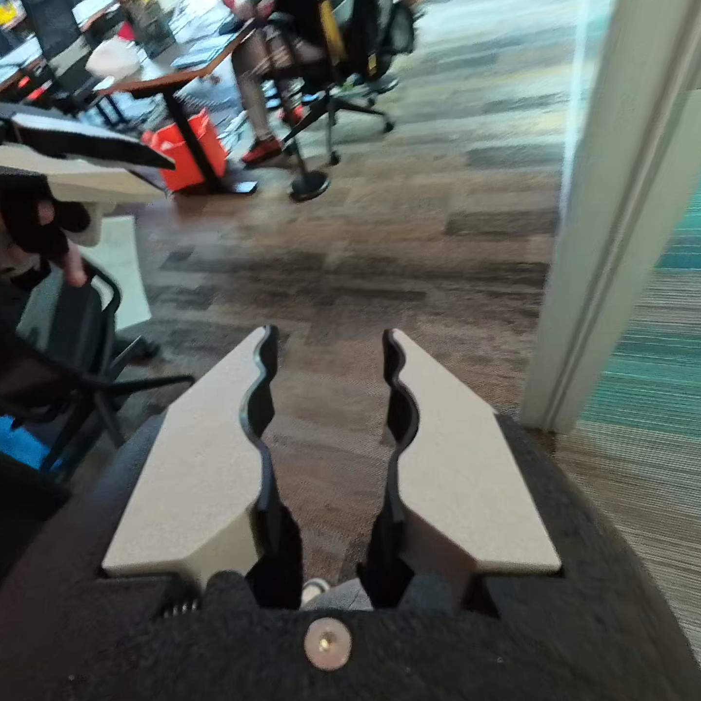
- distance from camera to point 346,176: 225 centimeters.
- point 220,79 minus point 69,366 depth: 270 centimeters.
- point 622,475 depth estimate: 105 centimeters.
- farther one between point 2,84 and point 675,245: Point 2,84.
